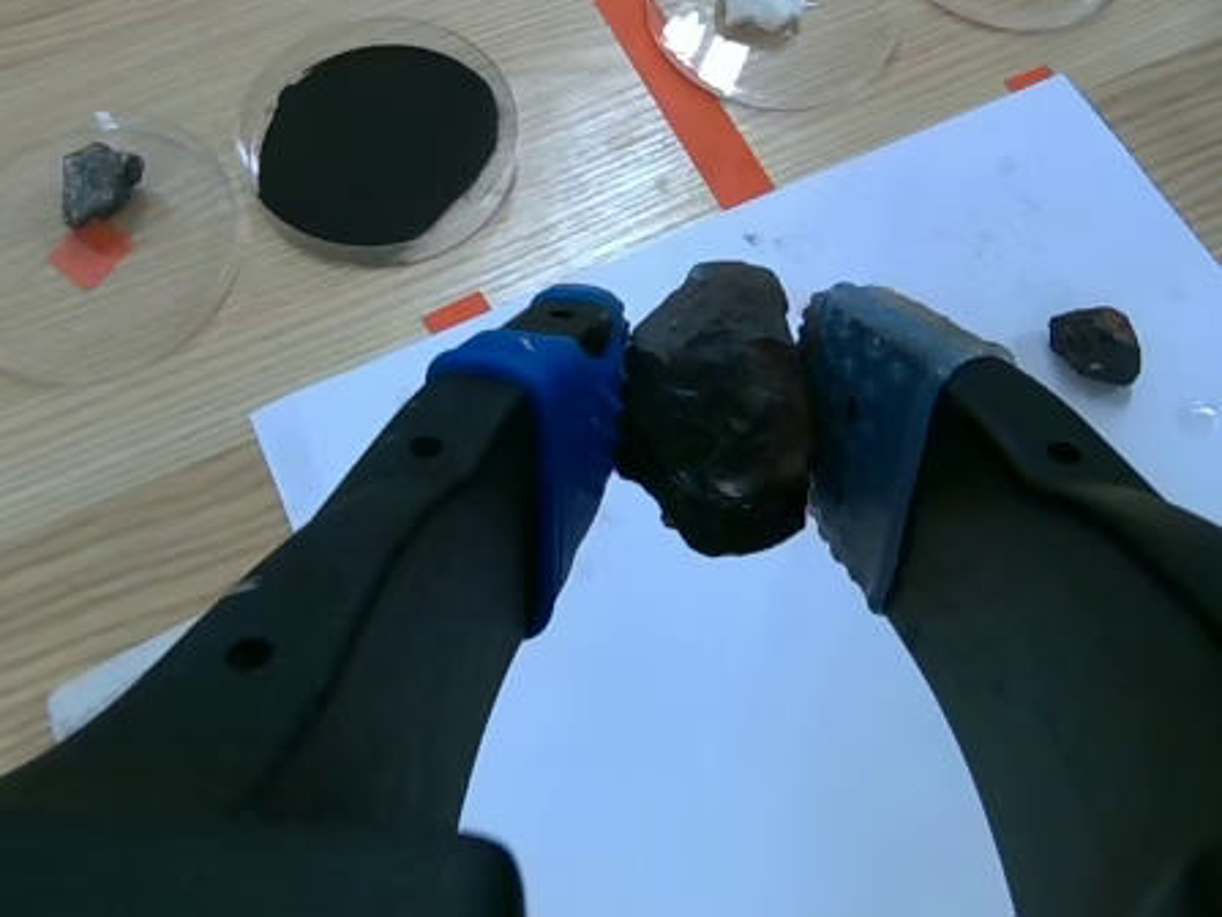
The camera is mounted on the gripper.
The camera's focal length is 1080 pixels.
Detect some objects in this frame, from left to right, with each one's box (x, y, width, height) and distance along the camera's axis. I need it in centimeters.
clear petri dish: [237, 16, 281, 249]; 33.3 cm
black powder: [259, 46, 240, 200]; 33.8 cm

